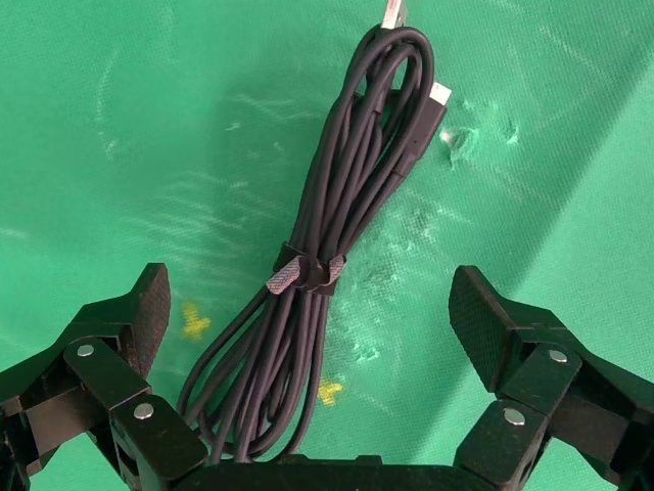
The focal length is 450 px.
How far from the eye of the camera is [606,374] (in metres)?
0.106

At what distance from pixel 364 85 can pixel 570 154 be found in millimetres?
96

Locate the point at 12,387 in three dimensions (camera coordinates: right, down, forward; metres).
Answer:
(-0.068, 0.031, 0.089)

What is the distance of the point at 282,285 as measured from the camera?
156 mm

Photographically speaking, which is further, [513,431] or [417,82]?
[417,82]

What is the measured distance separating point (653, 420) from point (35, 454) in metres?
0.131

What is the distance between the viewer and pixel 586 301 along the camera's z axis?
20.3cm

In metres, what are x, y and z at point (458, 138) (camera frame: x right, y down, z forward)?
(0.053, -0.043, 0.186)

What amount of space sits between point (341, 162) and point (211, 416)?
11.7 cm

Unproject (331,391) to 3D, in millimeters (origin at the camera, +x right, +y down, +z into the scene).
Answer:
(2, 65, 198)

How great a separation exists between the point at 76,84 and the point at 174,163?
1.92 inches

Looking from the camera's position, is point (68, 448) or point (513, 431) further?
point (68, 448)

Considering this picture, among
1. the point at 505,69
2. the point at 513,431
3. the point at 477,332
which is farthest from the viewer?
the point at 505,69

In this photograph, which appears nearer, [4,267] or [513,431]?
[513,431]

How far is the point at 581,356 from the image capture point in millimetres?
112

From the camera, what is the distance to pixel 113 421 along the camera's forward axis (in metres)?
0.081

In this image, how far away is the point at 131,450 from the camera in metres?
0.077

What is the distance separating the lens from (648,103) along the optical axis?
19.2 cm

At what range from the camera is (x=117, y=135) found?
17.1 centimetres

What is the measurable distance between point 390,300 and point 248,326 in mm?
62

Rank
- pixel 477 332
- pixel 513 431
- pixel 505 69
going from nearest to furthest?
pixel 513 431 < pixel 477 332 < pixel 505 69

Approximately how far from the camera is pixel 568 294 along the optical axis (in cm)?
20.1

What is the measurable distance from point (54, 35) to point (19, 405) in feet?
0.475
